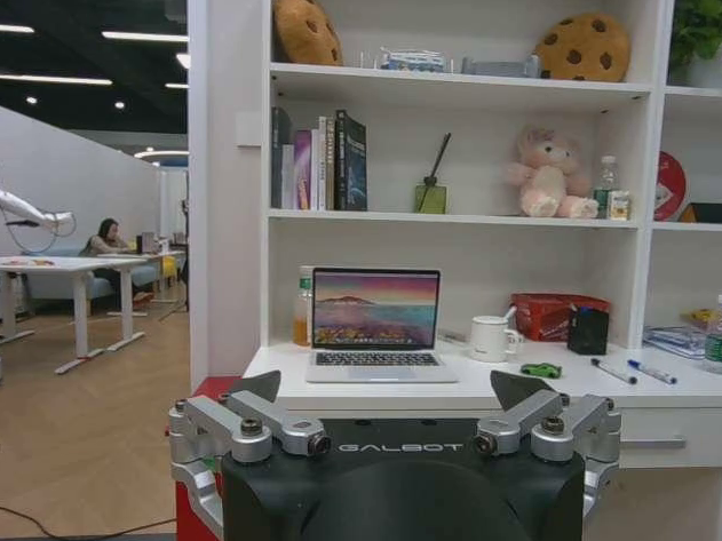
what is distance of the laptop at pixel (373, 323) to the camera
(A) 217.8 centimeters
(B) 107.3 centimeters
B
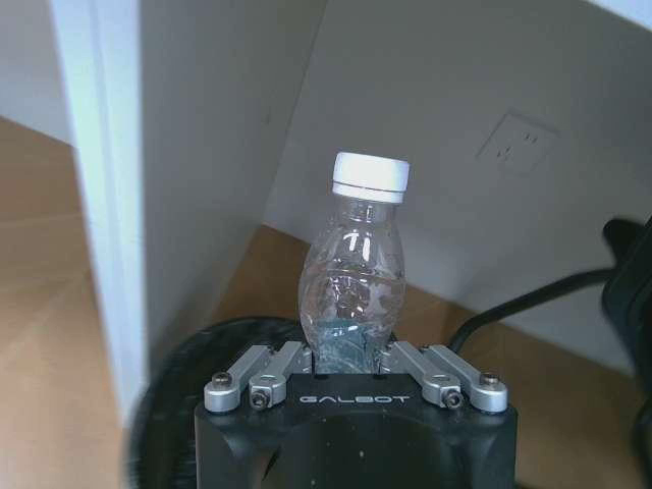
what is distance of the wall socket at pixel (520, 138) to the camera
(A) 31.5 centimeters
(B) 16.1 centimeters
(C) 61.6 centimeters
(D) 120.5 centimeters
C
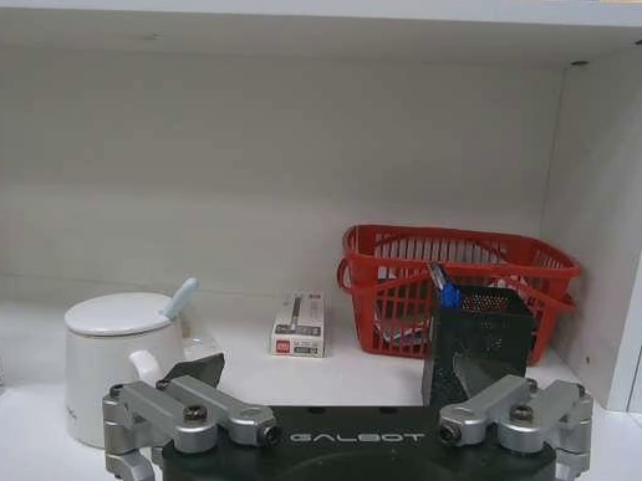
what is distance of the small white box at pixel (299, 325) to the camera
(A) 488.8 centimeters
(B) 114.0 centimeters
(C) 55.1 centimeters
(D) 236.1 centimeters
C
